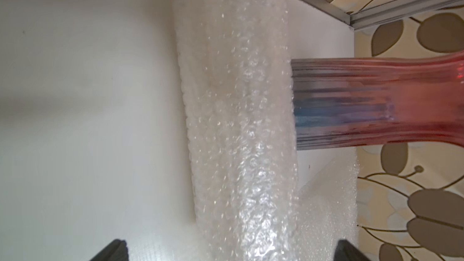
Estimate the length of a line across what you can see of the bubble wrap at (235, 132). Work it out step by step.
Actual span: about 8.9 cm
Edges: (188, 135), (294, 129)
Span in the image = sqrt((294 - 188)^2 + (135 - 129)^2) = 106 px
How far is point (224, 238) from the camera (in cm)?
17.2
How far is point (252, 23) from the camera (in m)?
0.15
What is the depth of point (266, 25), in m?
0.15
